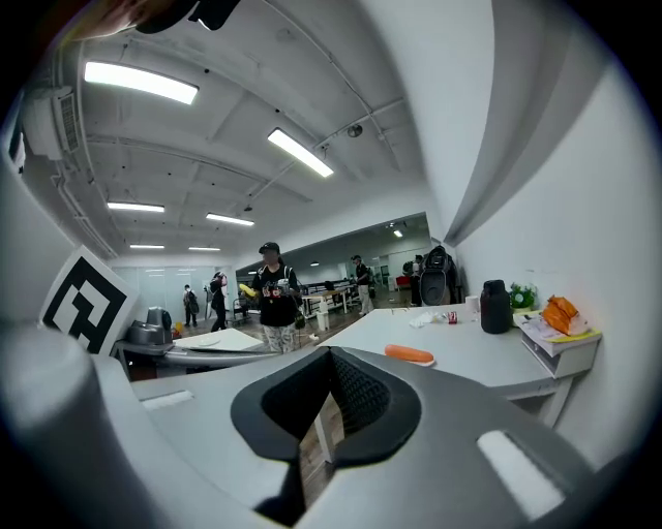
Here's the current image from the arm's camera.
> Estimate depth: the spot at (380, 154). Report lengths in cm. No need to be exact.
Around 246 cm.
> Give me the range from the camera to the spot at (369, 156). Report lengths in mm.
Around 2497 mm.
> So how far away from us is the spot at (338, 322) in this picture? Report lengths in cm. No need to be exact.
Around 366 cm.
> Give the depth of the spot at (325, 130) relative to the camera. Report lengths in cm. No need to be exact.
Around 181 cm.
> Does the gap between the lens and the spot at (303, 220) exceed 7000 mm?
No.
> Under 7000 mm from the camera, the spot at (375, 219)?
Yes.
